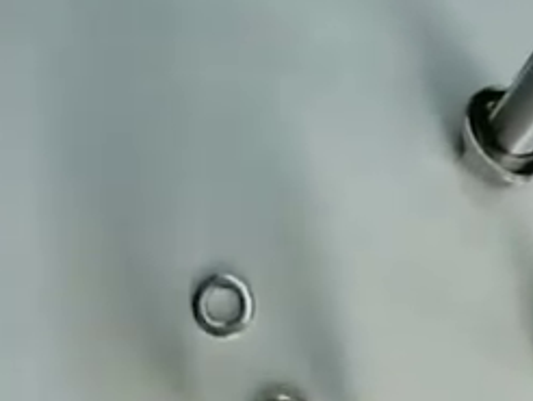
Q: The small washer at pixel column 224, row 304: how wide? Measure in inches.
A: 0.7 in wide.
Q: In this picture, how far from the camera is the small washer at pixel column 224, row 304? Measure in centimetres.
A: It's 14.0 cm away.
